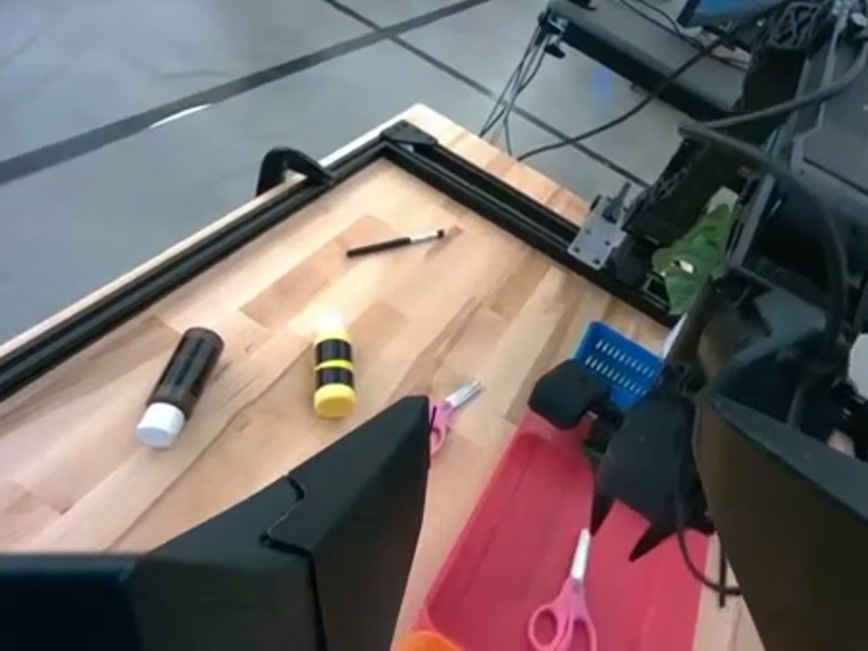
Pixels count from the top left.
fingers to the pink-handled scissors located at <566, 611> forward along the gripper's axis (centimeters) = 28.0
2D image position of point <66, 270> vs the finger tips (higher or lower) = higher
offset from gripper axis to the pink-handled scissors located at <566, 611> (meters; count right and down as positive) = +0.034, +0.331
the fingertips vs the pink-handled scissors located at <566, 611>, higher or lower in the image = higher
